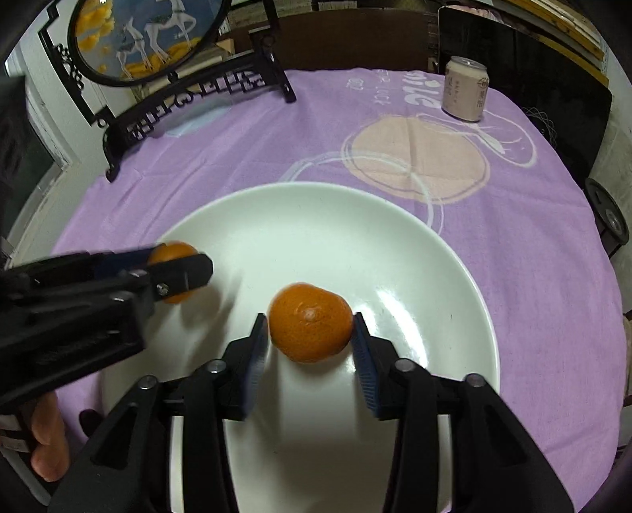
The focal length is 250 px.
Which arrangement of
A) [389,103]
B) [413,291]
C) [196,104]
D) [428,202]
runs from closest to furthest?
[413,291]
[428,202]
[389,103]
[196,104]

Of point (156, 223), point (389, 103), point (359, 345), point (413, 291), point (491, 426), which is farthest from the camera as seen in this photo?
point (389, 103)

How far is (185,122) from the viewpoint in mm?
382

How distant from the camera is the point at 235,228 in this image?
18.0cm

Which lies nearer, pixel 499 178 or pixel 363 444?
pixel 363 444

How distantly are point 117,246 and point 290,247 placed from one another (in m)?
0.220

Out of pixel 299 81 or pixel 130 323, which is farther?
pixel 299 81

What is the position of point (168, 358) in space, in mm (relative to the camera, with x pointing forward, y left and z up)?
(144, 108, -75)

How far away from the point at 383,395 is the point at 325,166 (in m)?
0.214

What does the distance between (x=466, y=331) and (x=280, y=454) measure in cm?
12.7

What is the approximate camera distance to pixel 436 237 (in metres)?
0.134

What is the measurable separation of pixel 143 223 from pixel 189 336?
0.162m

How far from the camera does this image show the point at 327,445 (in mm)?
108

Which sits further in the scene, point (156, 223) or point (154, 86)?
point (154, 86)

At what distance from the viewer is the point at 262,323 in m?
0.103

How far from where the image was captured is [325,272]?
16.3cm

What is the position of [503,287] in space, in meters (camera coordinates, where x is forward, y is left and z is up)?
(0.140, -0.137, -0.022)

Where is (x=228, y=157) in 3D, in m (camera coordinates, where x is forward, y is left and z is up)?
(0.271, 0.108, 0.123)

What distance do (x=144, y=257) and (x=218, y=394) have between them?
106mm

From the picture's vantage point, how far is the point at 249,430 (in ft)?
0.383

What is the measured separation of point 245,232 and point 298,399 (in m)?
0.124

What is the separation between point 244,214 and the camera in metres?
0.179

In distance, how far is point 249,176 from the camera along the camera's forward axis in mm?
243
